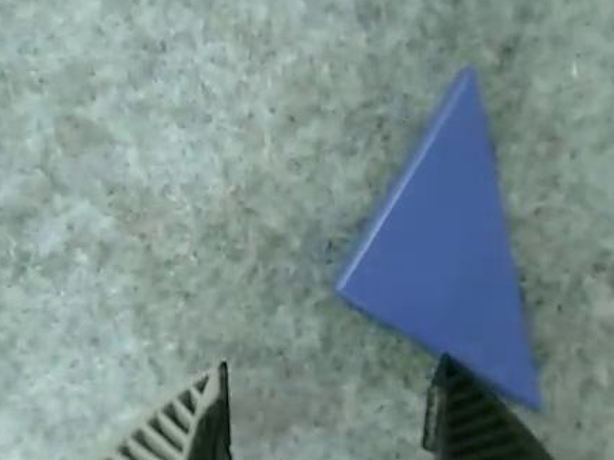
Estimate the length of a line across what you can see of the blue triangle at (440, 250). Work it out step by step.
Physical size ≈ 3.2 cm
Edges: (344, 270), (508, 237)
Size in the image = √((508 − 344)² + (270 − 237)²) = 167 px
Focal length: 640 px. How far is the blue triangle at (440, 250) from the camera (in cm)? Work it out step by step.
Depth = focal length × physical size ÷ size in the image = 640 × 3.2 ÷ 167 = 12.3 cm
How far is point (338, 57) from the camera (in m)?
0.125
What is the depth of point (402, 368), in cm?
13.3
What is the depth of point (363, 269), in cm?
12.2
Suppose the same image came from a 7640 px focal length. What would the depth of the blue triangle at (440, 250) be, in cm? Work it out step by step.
Depth = focal length × physical size ÷ size in the image = 7640 × 3.2 ÷ 167 = 146.4 cm
